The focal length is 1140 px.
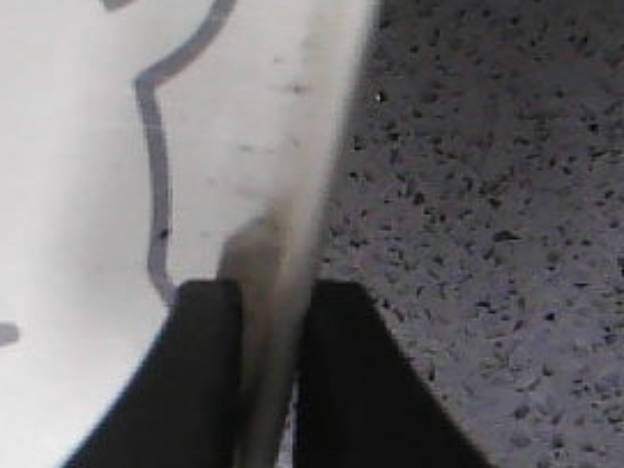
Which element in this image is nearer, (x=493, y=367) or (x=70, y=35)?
(x=70, y=35)

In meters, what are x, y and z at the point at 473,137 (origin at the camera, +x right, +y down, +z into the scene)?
(0.031, -0.019, 0.222)

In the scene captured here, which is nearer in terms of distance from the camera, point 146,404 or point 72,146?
point 146,404

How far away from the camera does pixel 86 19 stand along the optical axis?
0.397 feet

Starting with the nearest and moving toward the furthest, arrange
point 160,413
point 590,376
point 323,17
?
1. point 160,413
2. point 323,17
3. point 590,376

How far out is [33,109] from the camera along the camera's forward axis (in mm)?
125

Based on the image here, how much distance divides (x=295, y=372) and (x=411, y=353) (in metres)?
0.119

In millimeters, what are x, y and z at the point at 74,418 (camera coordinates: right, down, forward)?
(-27, 21, 134)

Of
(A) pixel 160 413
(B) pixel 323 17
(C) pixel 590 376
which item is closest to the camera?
(A) pixel 160 413

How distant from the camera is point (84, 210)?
0.414ft

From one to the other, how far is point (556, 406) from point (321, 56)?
0.412 ft

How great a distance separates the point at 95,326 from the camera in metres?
0.130

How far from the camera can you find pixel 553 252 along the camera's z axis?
22.1cm

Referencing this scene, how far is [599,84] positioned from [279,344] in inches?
4.75

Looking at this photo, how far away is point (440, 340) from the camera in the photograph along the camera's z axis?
227 mm

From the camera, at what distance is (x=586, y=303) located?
0.220m

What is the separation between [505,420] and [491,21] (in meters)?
0.076

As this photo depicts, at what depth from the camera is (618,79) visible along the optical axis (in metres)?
0.215

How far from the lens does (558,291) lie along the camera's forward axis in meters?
0.221

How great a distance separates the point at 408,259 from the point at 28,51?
0.118 metres

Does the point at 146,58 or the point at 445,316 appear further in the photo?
the point at 445,316

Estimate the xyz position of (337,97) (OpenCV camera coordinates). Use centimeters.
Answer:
(0.3, -1.4, 11.7)
